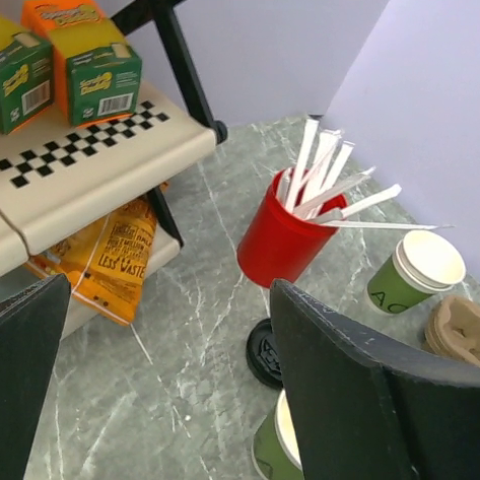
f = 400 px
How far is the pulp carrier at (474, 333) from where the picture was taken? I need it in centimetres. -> Around 58.5 cm.
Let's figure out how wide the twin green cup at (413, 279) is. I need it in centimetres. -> Around 8.5 cm.
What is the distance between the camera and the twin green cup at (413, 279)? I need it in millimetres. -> Around 532 mm.
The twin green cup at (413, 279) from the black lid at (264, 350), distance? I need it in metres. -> Around 0.224 m.
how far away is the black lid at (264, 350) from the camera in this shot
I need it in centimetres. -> Around 52.2 cm.
